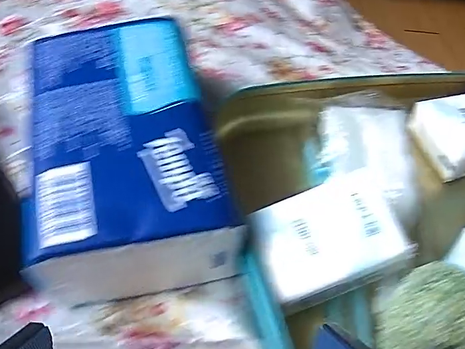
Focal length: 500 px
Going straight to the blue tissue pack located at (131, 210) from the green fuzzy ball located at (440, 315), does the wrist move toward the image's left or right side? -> Left.
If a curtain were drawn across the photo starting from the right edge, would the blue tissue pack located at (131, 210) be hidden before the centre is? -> No.
